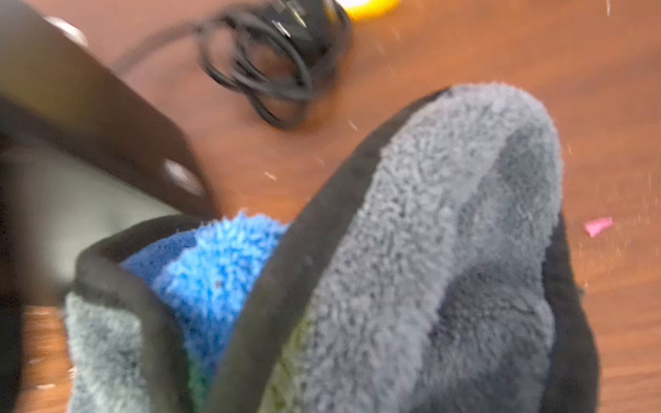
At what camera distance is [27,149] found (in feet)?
0.432

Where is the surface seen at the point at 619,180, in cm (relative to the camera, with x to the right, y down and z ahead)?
(15.6, -1.5, 26.8)

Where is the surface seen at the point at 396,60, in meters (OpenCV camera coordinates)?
(0.044, -0.096, 0.303)

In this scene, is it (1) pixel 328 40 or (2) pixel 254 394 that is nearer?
(2) pixel 254 394

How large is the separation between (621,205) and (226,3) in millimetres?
300

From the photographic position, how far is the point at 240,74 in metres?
0.283

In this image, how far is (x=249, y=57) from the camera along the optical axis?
29.3 cm

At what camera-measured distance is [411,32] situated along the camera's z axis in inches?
12.06

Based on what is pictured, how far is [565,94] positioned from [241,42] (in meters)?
0.208

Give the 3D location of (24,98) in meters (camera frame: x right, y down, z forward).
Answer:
(-0.108, -0.035, 0.130)

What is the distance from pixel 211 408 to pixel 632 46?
1.048 feet

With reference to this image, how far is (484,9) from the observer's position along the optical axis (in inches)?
11.94

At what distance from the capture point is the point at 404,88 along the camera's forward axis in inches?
11.72

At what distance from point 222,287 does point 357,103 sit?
24.2cm

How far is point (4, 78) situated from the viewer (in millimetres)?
126

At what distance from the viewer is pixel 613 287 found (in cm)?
25.5

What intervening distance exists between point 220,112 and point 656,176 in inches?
10.53

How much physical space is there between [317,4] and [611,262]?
22.1 centimetres

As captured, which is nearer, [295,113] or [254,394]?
[254,394]

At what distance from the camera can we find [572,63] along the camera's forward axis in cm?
28.7
